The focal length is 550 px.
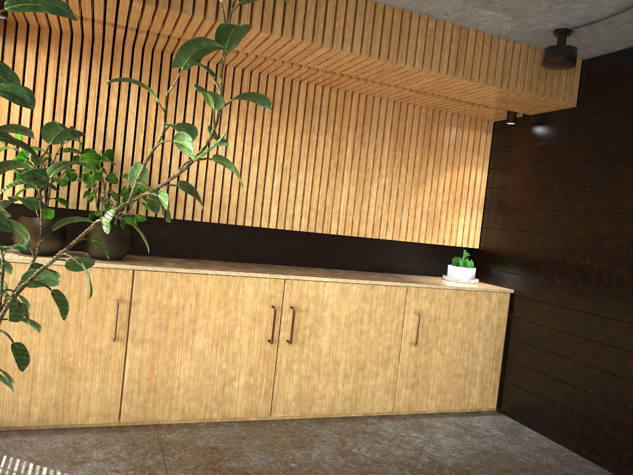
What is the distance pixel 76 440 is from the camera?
13.0 feet

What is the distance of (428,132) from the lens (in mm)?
5810

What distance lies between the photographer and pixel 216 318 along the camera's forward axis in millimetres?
4491

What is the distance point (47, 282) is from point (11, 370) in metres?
1.76

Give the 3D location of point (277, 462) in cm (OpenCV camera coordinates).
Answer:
(-28, 162, 395)

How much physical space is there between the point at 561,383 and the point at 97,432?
3956mm

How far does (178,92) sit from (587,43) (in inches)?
139

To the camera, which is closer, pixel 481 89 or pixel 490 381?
pixel 481 89

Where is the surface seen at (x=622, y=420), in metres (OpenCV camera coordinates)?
(2.44, 1.46, 4.37)

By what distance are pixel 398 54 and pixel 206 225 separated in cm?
233

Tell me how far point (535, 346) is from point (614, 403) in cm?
93

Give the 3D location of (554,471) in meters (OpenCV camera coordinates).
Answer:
(1.88, 1.85, 4.32)

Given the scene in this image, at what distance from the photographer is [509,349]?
18.3ft

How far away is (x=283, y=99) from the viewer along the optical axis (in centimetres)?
519

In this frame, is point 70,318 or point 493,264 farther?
point 493,264

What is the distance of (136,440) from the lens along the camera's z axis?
406 centimetres

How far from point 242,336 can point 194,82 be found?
2.27 metres

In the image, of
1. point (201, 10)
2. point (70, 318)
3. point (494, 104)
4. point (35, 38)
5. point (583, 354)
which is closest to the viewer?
point (201, 10)

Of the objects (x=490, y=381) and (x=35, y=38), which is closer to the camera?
(x=35, y=38)

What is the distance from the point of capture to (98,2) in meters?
3.67

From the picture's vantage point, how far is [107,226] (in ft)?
7.34

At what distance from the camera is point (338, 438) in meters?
4.52

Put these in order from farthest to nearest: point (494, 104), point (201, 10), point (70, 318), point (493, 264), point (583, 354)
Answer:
point (493, 264) > point (494, 104) > point (583, 354) > point (70, 318) > point (201, 10)
